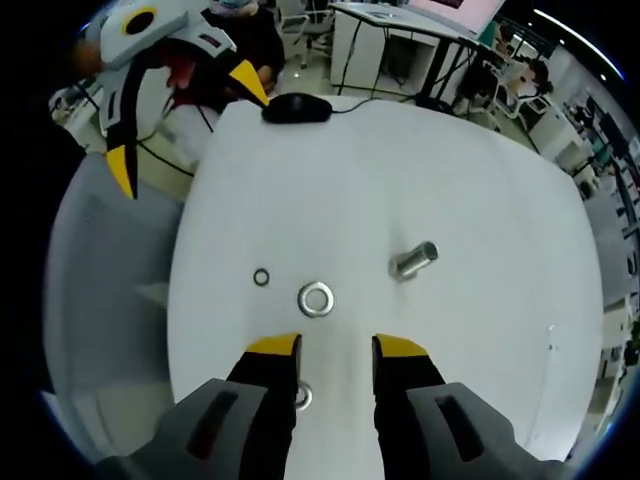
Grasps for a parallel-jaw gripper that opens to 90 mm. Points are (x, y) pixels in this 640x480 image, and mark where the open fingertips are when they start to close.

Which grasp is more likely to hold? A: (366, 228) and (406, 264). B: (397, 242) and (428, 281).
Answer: B

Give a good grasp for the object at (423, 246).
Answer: [[401, 243], [424, 280]]

